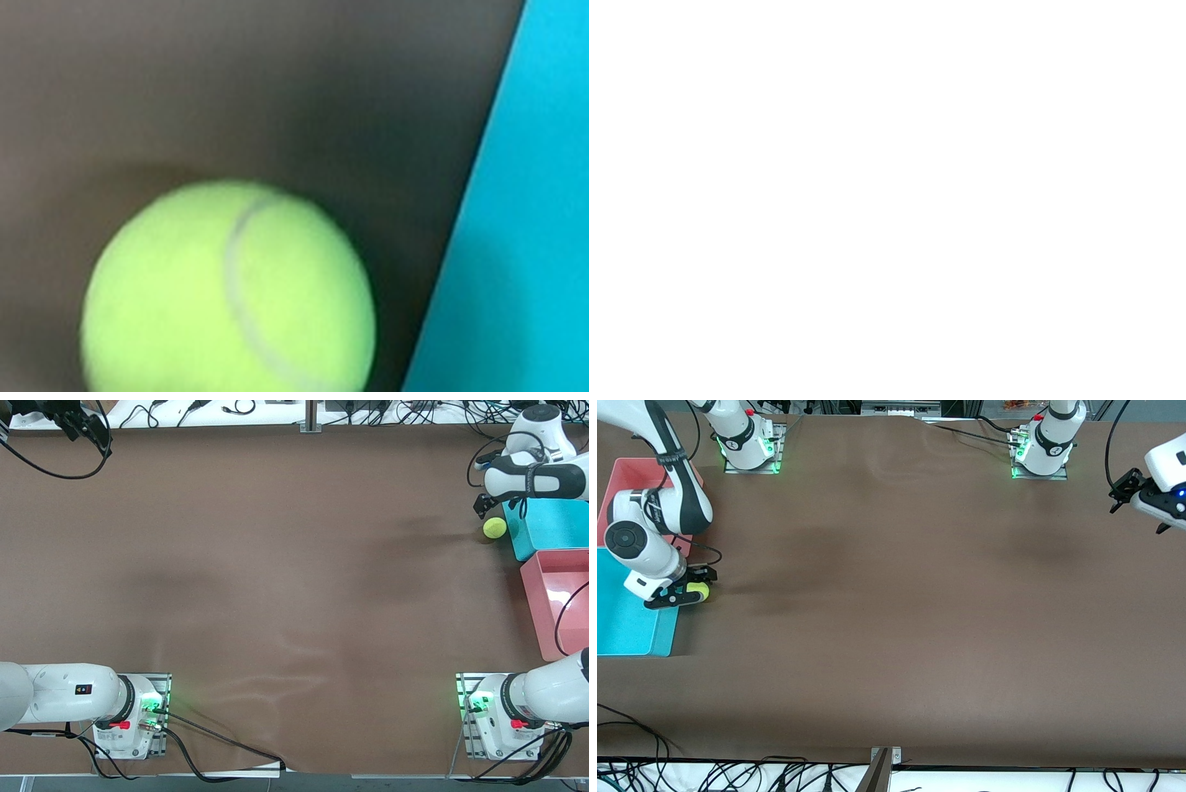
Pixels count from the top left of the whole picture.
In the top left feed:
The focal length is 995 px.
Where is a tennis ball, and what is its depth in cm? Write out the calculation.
Pixel: (231, 329)
Edges: (80, 334), (374, 334)
Span in pixels = 374 − 80 = 294 px
Actual span ≈ 6.9 cm
Distance from the camera = focal length × actual span / span in pixels = 995 × 6.9 / 294 = 23.4 cm
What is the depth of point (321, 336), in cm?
22.2
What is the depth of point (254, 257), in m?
0.22
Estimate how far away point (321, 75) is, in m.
0.25
